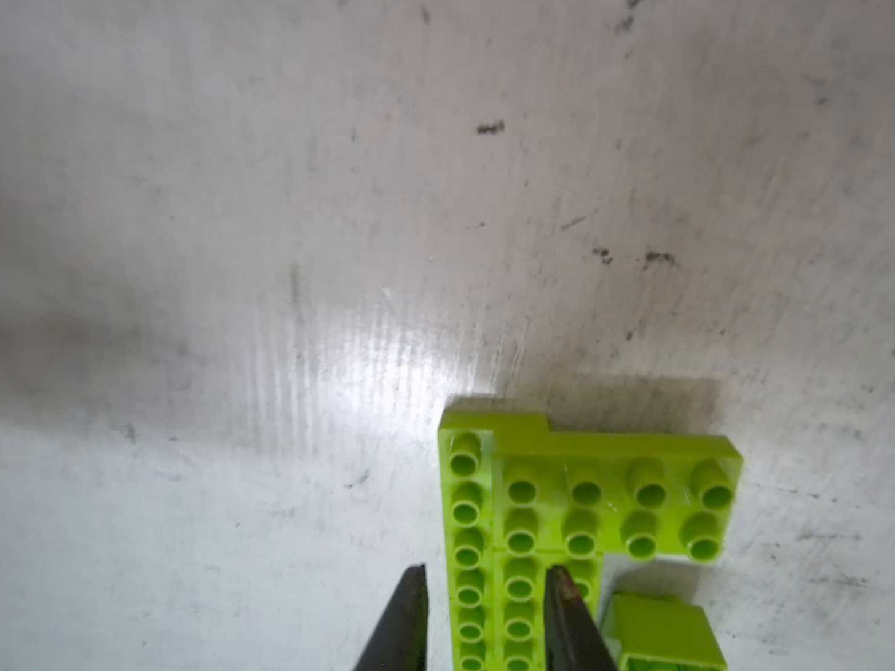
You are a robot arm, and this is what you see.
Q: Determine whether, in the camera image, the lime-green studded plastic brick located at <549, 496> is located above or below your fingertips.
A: In the camera image, the lime-green studded plastic brick located at <549, 496> is above the fingertips.
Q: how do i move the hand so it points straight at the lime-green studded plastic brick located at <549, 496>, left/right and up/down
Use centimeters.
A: Pointing the fingers straight at the lime-green studded plastic brick located at <549, 496> calls for a shift of 1.5 centimetres to the right and 0.9 centimetres up.
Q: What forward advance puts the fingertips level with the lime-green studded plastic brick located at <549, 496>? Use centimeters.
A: For the fingertips to be even with the lime-green studded plastic brick located at <549, 496>, the arm must advance 2.0 centimetres.
